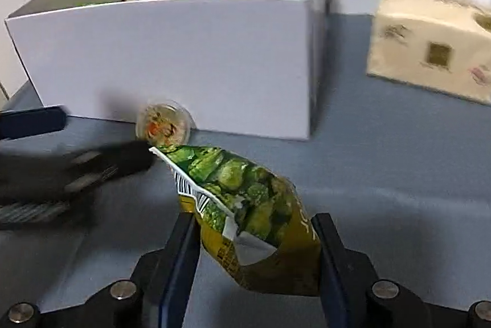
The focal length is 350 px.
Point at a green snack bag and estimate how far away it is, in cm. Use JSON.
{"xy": [256, 229], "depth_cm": 9.3}
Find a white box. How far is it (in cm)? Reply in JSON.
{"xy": [240, 61], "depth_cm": 23.9}
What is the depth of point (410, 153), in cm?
25.6
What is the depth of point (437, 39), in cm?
27.0
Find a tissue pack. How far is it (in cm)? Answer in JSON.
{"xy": [436, 41], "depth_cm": 27.2}
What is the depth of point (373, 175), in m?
0.245
